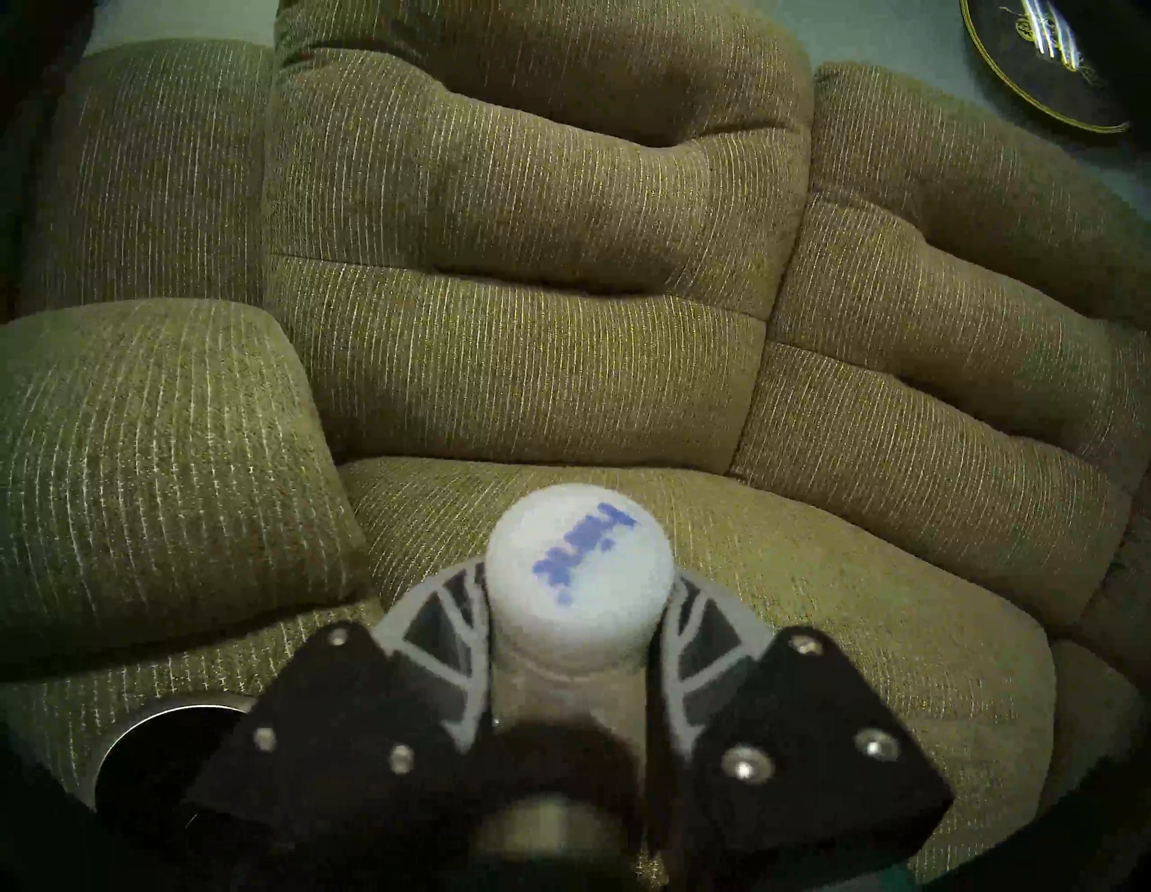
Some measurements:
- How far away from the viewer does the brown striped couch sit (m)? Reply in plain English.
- The brown striped couch sits 0.415 m from the camera.
